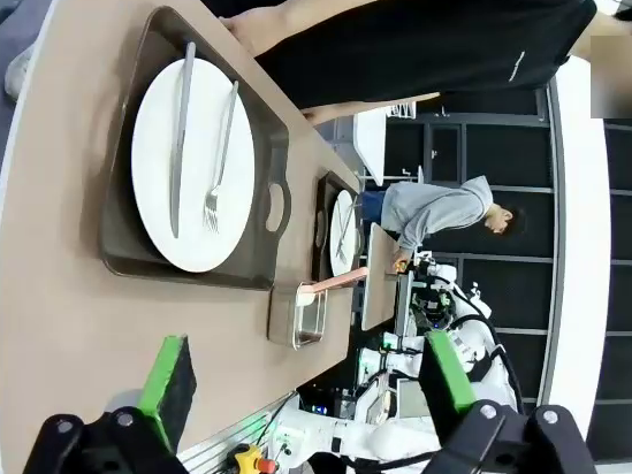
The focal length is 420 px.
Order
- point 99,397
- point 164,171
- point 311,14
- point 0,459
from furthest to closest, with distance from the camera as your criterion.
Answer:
1. point 311,14
2. point 164,171
3. point 99,397
4. point 0,459

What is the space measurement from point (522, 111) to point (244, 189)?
447.3cm

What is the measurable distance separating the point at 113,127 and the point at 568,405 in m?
4.532

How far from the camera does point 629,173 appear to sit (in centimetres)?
344.2

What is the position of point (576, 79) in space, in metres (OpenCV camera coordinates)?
(2.847, -1.684, 3.710)

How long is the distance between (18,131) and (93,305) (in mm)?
175

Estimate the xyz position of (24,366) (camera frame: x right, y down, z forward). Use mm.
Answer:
(-238, 108, 274)

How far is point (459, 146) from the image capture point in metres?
4.362

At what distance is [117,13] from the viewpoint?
0.345 meters

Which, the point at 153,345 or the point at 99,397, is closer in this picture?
the point at 99,397

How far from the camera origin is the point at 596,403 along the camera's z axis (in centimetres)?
336.3

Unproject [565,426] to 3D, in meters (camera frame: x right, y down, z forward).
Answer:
(0.069, 0.052, 0.093)

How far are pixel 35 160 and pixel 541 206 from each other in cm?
453.6

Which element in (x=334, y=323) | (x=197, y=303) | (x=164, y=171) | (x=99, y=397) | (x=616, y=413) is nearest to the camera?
(x=99, y=397)

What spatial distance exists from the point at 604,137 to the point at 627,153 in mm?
312

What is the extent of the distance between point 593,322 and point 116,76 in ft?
14.534

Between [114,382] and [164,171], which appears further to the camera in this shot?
[164,171]

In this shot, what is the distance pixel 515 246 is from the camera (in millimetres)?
4060

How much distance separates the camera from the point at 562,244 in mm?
3737

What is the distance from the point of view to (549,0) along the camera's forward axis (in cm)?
56.6

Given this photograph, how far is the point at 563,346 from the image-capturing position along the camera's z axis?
3.573m

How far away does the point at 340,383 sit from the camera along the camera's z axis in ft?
6.930
